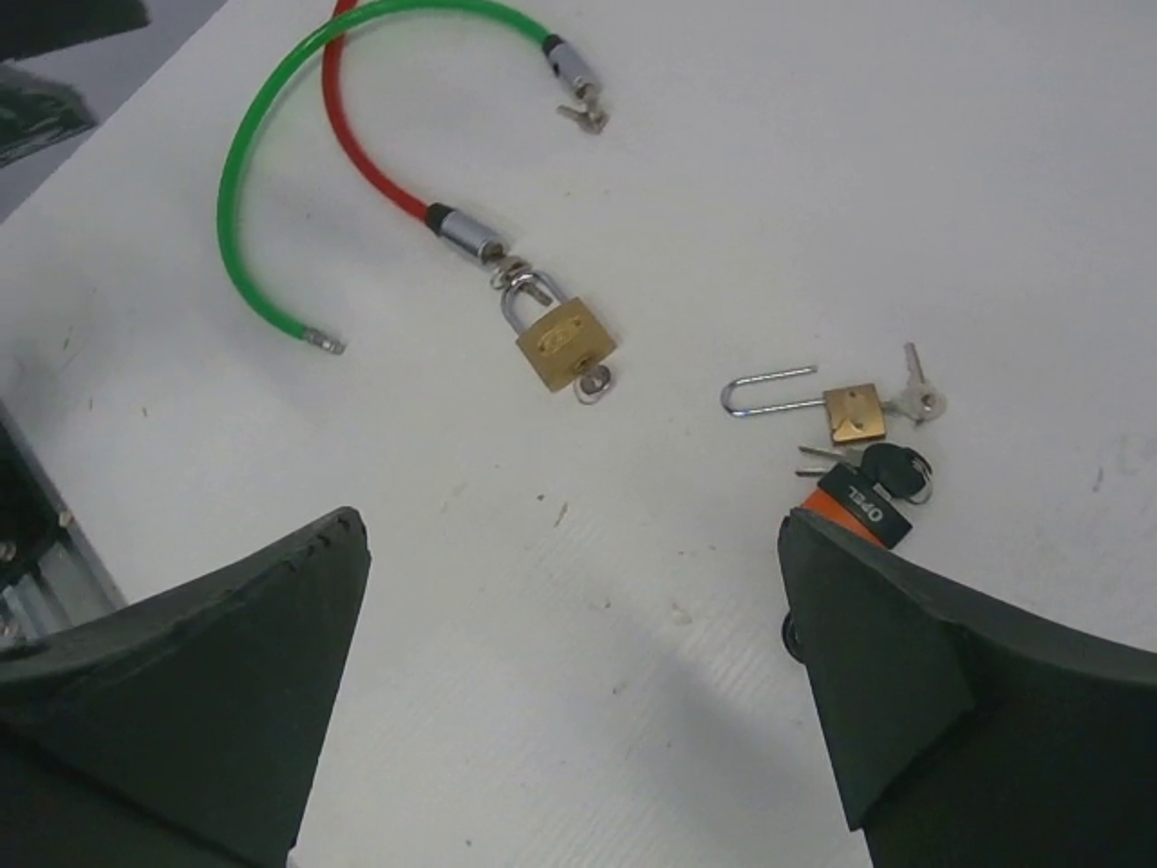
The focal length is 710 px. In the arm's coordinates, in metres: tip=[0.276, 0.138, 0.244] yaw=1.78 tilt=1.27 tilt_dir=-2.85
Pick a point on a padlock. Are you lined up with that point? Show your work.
Padlock: pixel (568, 342)
Where the gripper would land if lowered straight down: (697, 633)
Offset right in the picture ≈ -0.064 m
Offset up in the picture ≈ 0.165 m
Picture right, in the arm's axes = (cos(yaw), sin(yaw)) = (cos(1.78), sin(1.78)) = (-0.208, 0.978)
Picture up, in the arm's axes = (-sin(yaw), cos(yaw)) = (-0.978, -0.208)
Move = offset right × picture right + offset up × picture up = -0.064 × (-0.208, 0.978) + 0.165 × (-0.978, -0.208) = (-0.148, -0.097) m
New position = tip + move = (0.276, 0.138) + (-0.148, -0.097) = (0.128, 0.041) m
Length of the move = √((-0.148)² + (-0.097)²) = 0.177 m
Lined up (within 0.02 m)? 0.177 ≥ 0.02, so no
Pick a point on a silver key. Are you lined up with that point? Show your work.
Silver key: pixel (922, 402)
Where the gripper would land if lowered straight down: (697, 633)
Offset right in the picture ≈ 0.122 m
Offset up in the picture ≈ 0.110 m
Picture right, in the arm's axes = (cos(yaw), sin(yaw)) = (cos(1.78), sin(1.78)) = (-0.208, 0.978)
Picture up, in the arm's axes = (-sin(yaw), cos(yaw)) = (-0.978, -0.208)
Move = offset right × picture right + offset up × picture up = 0.122 × (-0.208, 0.978) + 0.110 × (-0.978, -0.208) = (-0.133, 0.096) m
New position = tip + move = (0.276, 0.138) + (-0.133, 0.096) = (0.143, 0.234) m
Length of the move = √((-0.133)² + 0.096²) = 0.164 m
Lined up (within 0.02 m)? 0.164 ≥ 0.02, so no
